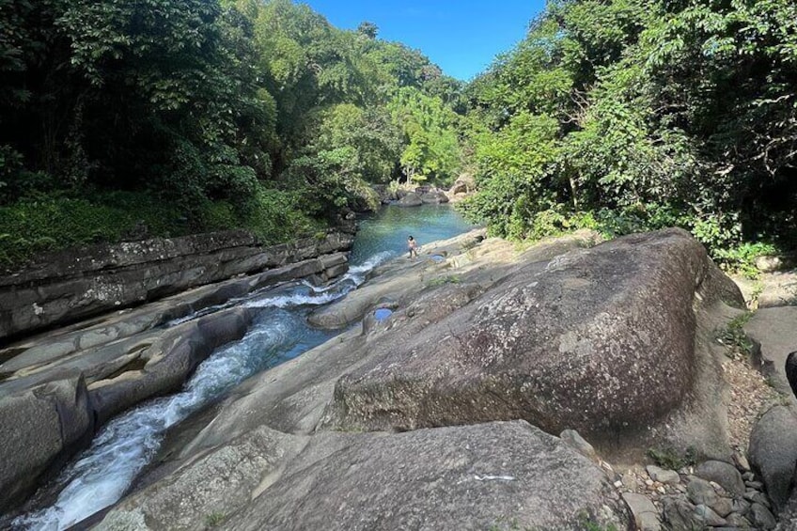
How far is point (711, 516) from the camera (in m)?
3.400
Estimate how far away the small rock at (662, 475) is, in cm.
397.5
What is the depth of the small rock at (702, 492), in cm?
364.8
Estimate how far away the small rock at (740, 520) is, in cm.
335.2
